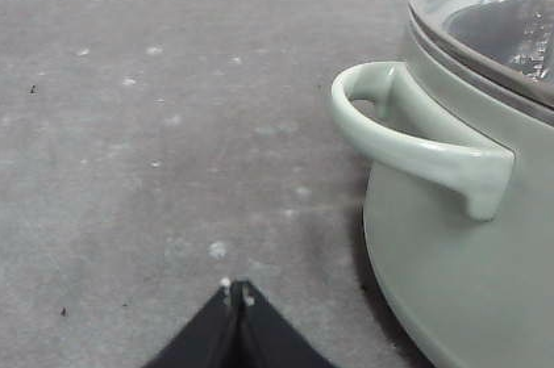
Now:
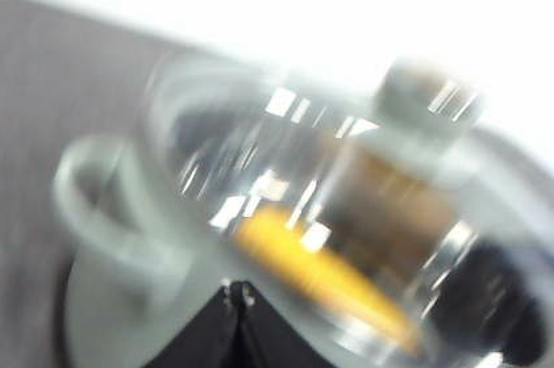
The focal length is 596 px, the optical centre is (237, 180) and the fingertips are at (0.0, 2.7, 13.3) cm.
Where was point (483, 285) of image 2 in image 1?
out of view
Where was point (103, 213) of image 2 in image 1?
[389, 127]
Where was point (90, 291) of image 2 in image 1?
[392, 208]
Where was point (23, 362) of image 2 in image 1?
[335, 303]
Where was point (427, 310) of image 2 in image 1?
out of view
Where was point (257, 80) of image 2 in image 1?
out of view
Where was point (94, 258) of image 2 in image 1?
[390, 170]
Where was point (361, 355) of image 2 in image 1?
out of view
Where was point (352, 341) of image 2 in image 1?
out of view
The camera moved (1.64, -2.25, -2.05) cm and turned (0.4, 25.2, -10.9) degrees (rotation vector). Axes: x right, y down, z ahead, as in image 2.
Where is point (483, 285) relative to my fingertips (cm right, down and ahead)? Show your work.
Match in image 1: out of view, so can't triangulate
Depth by eye ≈ 34.3 cm
Right of the camera = (x − centre x) × depth / focal length = (483 − 237) × 34.3 / 596 = 14.2 cm
Down from the camera = (y − centre y) × depth / focal length = (285 − 180) × 34.3 / 596 = 6.0 cm
From the fingertips = (right, down, depth) − fingertips = (14.2, 6.0, 34.3) − (0.0, 2.7, 13.3) = (14.2, 3.3, 21.0) cm
Is that point where the fingertips would close? no
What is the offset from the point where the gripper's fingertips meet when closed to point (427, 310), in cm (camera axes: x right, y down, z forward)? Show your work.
Match in image 1: out of view, so can't triangulate
Depth by eye ≈ 36.8 cm
Right of the camera = (x − centre x) × depth / focal length = (427 − 237) × 36.8 / 596 = 11.7 cm
Down from the camera = (y − centre y) × depth / focal length = (310 − 180) × 36.8 / 596 = 8.0 cm
From the fingertips = (right, down, depth) − fingertips = (11.7, 8.0, 36.8) − (0.0, 2.7, 13.3) = (11.7, 5.3, 23.5) cm
Is that point where the fingertips would close? no
